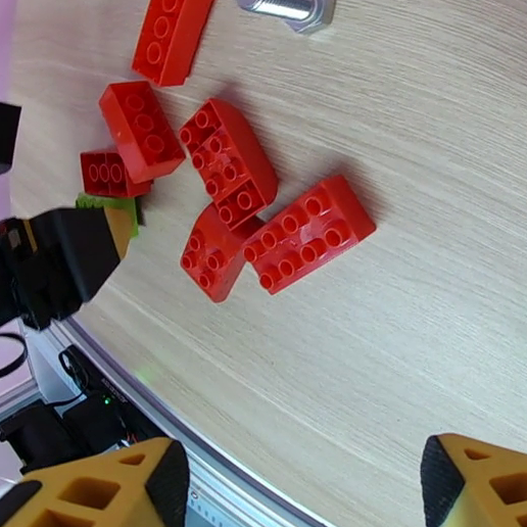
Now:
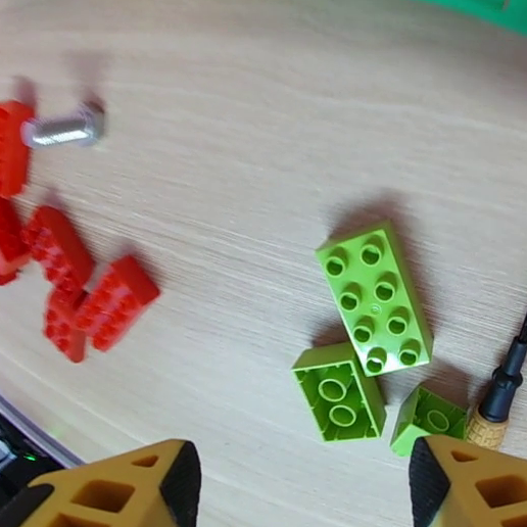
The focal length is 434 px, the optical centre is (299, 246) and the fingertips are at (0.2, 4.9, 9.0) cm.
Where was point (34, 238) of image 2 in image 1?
[196, 137]
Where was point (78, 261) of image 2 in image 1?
[259, 174]
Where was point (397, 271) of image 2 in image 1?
out of view
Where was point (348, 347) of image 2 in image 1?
out of view
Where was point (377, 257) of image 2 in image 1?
out of view
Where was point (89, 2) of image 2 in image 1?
out of view
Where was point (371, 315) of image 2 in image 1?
out of view
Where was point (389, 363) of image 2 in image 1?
out of view
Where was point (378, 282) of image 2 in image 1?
out of view
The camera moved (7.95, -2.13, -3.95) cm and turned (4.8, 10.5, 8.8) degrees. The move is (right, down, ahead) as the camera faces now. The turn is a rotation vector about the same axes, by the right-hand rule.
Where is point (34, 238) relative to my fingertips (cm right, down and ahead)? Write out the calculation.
Same point in image 1: (196, 137)
Lens distortion: too large to triangulate
Estimated depth ≈ 25.0 cm
Right of the camera ≈ -18.0 cm
Down from the camera ≈ -0.6 cm
Offset = (right, down, depth) − fingertips = (-18.0, -0.6, 25.0) − (0.2, 4.9, 9.0) = (-18.2, -5.5, 16.0) cm
Between the fingers? no
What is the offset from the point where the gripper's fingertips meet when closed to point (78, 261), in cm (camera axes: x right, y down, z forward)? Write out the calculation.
Same point in image 1: (259, 174)
Lens distortion: too large to triangulate
Estimated depth ≈ 24.8 cm
Right of the camera ≈ -14.1 cm
Down from the camera ≈ 1.0 cm
Offset = (right, down, depth) − fingertips = (-14.1, 1.0, 24.8) − (0.2, 4.9, 9.0) = (-14.3, -3.9, 15.8) cm
Between the fingers? no
